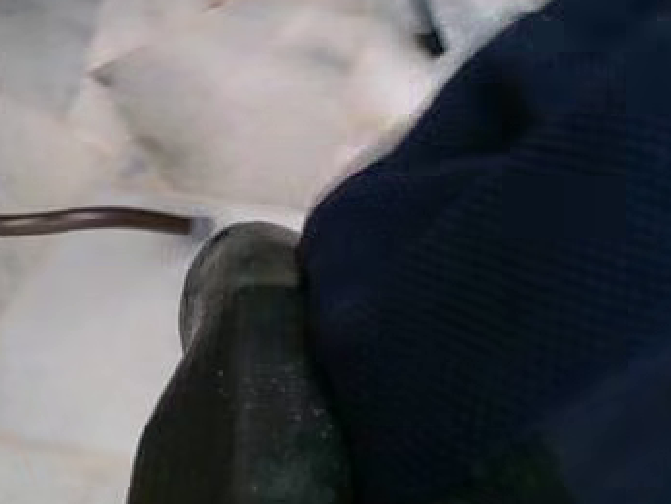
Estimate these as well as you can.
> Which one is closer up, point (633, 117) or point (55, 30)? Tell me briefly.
Should be point (633, 117).
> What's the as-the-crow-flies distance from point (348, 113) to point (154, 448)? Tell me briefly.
~0.841 m
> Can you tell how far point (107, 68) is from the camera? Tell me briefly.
Depth: 0.916 m.
